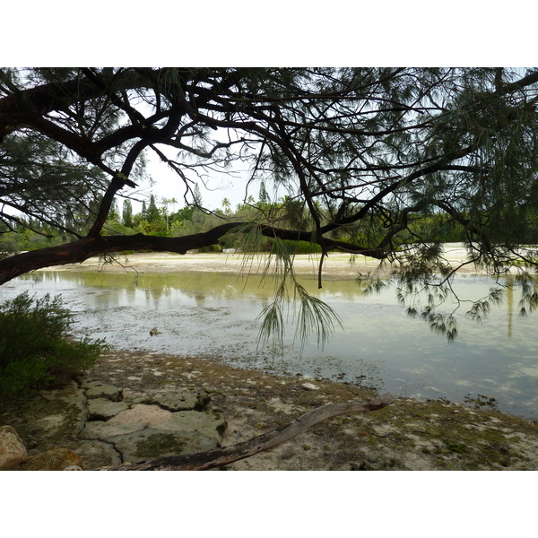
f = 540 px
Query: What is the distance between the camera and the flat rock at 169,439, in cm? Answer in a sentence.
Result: The z-distance from the camera to the flat rock at 169,439 is 388.5 centimetres.
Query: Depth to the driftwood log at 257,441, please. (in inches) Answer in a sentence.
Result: The z-distance from the camera to the driftwood log at 257,441 is 122.0 inches.
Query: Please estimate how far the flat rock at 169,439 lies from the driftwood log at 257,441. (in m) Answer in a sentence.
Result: The flat rock at 169,439 and the driftwood log at 257,441 sit about 1.047 metres from each other.
